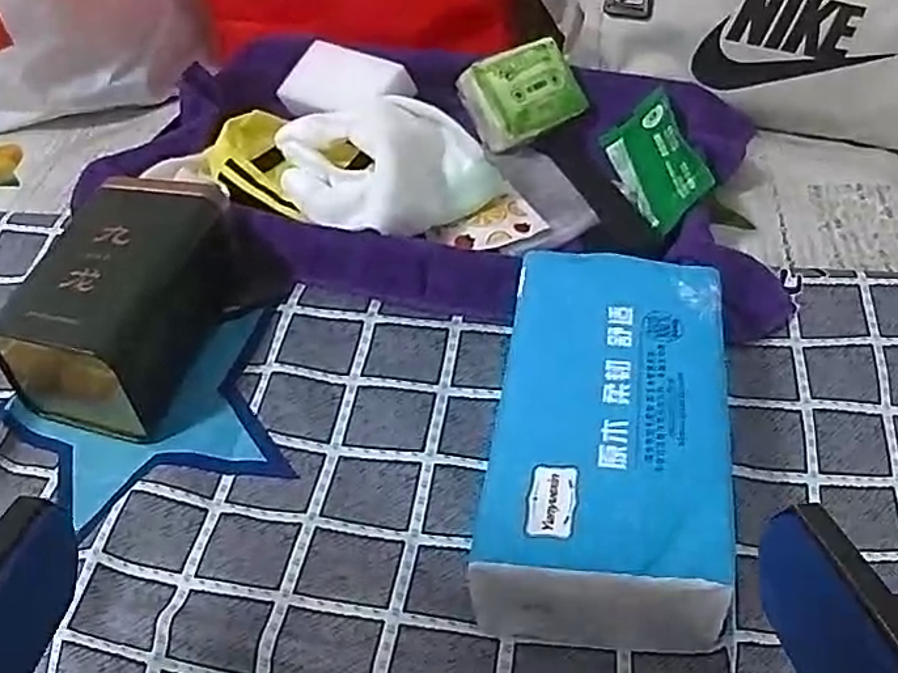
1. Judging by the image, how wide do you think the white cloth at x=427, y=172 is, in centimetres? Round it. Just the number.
11
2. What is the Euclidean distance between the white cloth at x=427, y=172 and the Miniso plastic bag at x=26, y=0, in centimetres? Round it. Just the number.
32
